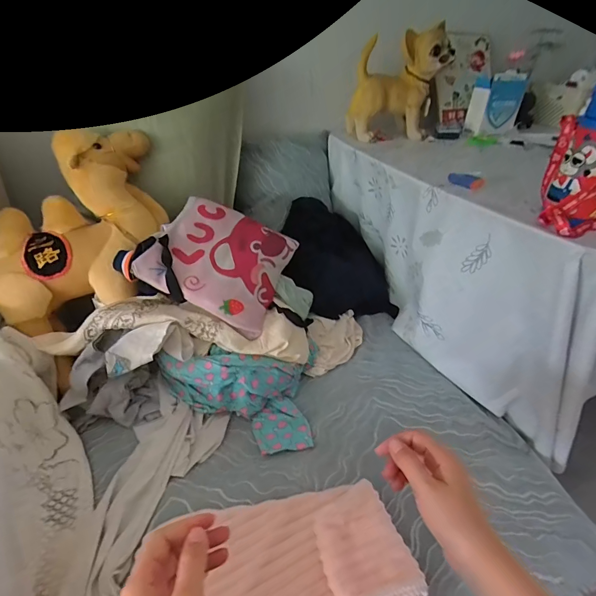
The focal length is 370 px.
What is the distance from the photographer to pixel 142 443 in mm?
595

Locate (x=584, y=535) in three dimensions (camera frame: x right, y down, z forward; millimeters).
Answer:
(408, 338, 532)

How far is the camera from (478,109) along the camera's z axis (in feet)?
3.25

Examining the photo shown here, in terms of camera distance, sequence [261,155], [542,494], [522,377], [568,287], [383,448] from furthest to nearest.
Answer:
[261,155]
[522,377]
[542,494]
[568,287]
[383,448]

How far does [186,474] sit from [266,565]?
6.88 inches

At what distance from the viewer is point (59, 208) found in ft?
2.22

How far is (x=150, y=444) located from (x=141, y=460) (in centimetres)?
2.6

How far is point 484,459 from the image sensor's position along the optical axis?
610mm

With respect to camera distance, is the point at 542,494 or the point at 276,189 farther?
the point at 276,189

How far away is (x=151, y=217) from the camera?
0.71 metres

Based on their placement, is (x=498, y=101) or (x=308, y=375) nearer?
(x=308, y=375)

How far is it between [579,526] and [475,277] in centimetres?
39.1

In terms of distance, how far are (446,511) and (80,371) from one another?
53.4 cm

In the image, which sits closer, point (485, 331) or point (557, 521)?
point (557, 521)

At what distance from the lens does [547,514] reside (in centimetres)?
54.5

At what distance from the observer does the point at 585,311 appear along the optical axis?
52.0 cm

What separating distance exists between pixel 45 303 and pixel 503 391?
827mm

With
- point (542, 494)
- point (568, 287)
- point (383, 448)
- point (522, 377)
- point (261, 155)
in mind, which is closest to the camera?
point (383, 448)

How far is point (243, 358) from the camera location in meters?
0.63

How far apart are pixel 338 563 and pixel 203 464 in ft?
0.80

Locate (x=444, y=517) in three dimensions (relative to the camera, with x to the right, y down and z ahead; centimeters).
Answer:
(12.6, 18.8, 32.1)

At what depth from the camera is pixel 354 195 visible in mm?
939

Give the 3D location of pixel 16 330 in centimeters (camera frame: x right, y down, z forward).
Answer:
(-46.8, 5.3, 62.1)
